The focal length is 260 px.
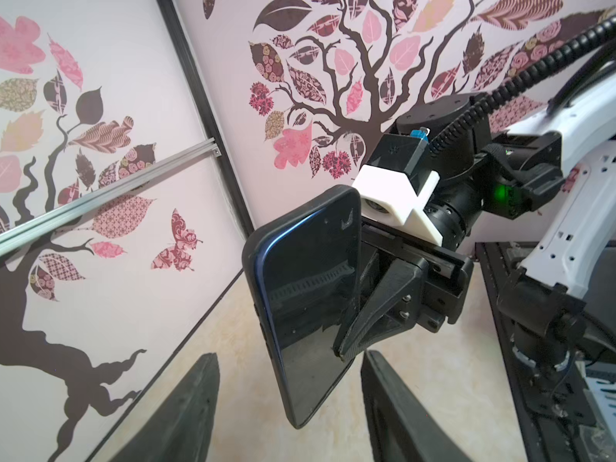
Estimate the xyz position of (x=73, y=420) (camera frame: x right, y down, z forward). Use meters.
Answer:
(-0.485, 0.365, 0.508)

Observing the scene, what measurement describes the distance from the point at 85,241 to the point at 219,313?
38.3 centimetres

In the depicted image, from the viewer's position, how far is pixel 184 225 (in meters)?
0.78

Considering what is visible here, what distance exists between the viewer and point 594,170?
0.37 metres

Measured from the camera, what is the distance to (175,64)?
2.423 ft

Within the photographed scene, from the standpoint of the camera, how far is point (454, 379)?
0.47m

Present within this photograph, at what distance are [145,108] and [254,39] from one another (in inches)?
13.59

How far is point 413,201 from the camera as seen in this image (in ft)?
0.55

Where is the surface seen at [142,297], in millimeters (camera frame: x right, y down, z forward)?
(-436, 162, 650)

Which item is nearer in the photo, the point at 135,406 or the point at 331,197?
the point at 331,197

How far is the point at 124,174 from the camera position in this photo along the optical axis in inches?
23.90

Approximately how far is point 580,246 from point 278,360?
44.3 cm

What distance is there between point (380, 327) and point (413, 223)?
81mm

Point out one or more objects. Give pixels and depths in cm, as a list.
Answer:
- black phone case [254,256]: 10.5 cm
- dark phone [310,304]: 14.2 cm

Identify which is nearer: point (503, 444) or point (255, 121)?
point (503, 444)

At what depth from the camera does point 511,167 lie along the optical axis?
256 millimetres

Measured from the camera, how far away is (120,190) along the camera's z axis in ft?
1.88

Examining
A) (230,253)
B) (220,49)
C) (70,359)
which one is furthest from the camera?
(230,253)
